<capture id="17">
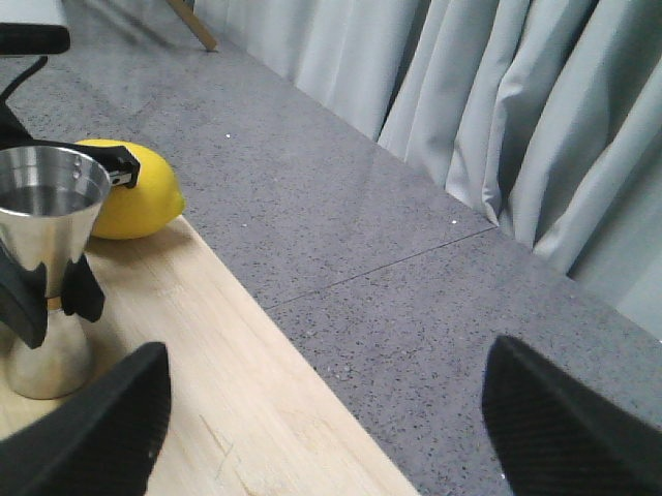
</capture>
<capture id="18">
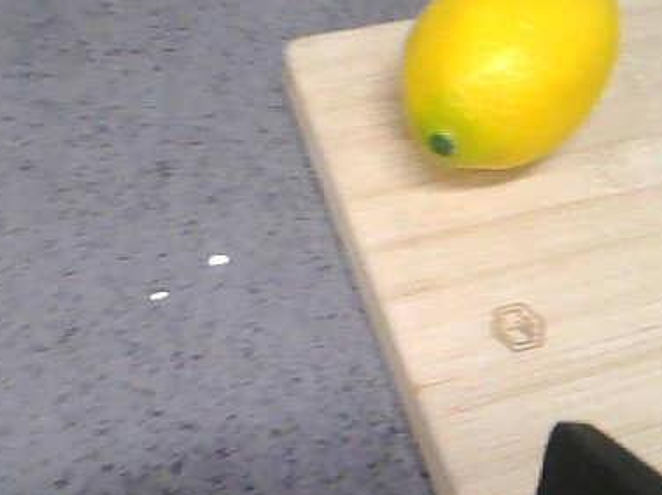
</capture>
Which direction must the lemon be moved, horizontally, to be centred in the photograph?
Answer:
Left
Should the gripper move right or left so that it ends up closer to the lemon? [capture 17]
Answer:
Left
